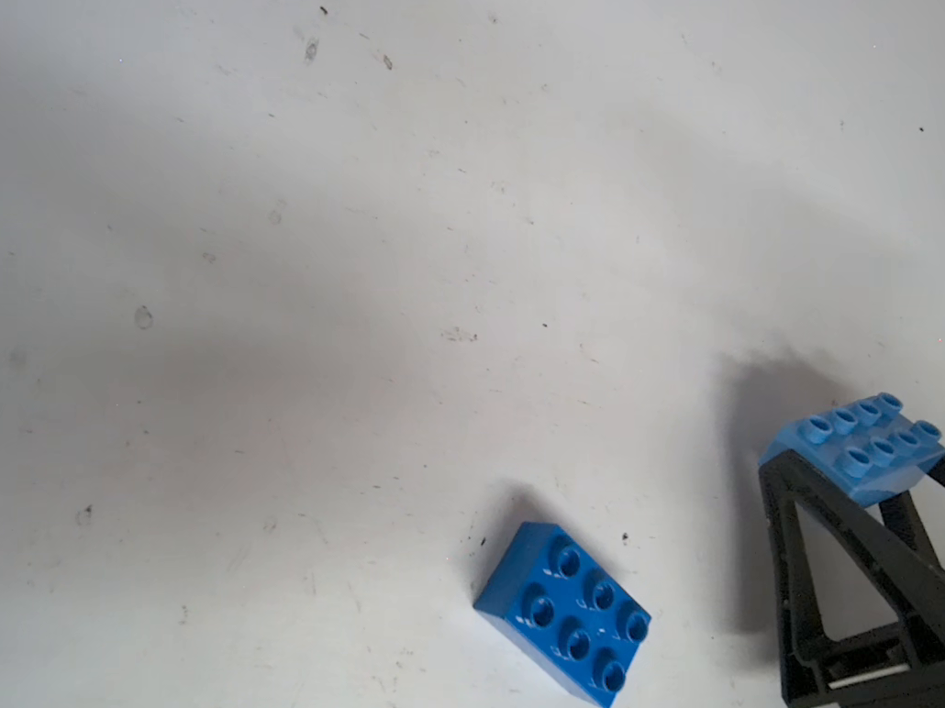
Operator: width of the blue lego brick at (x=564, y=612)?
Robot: Roughly 1.3 inches.
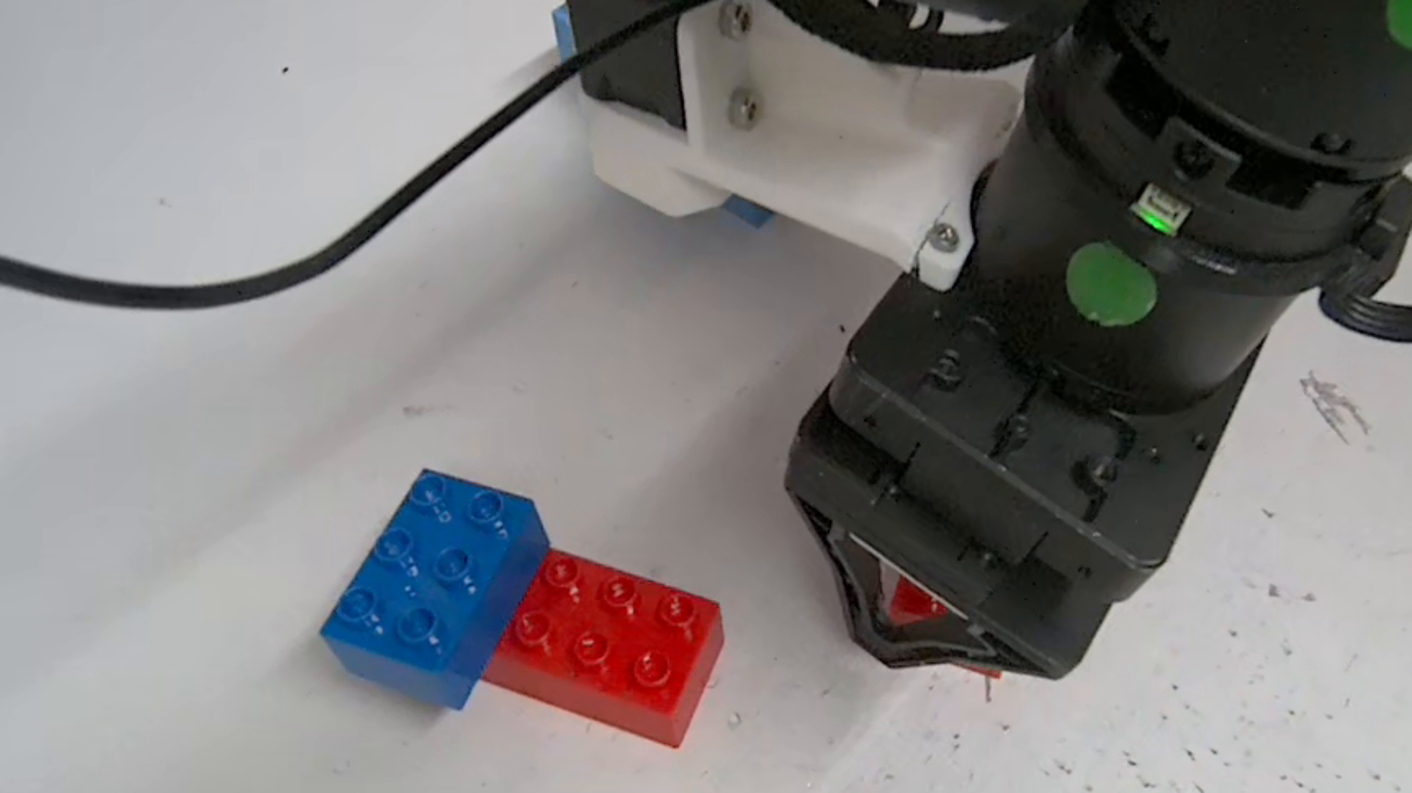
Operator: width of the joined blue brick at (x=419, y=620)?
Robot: Roughly 1.4 inches.
